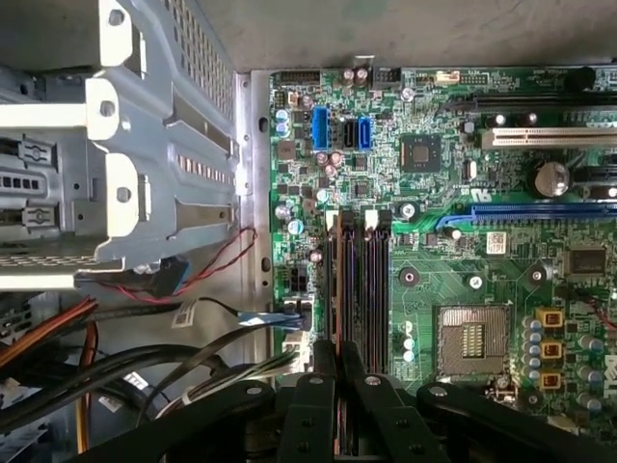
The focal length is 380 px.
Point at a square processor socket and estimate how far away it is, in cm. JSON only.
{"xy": [472, 332], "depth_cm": 22.6}
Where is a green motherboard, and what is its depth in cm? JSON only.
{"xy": [476, 173], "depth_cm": 22.0}
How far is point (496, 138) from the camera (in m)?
0.204
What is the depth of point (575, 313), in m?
0.225
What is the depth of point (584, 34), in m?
0.183
